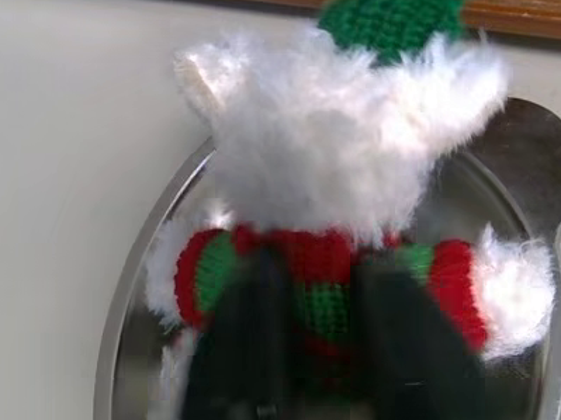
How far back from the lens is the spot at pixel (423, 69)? 99 mm.
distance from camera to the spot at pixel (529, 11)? 182 mm.
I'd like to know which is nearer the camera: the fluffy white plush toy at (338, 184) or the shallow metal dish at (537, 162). The fluffy white plush toy.
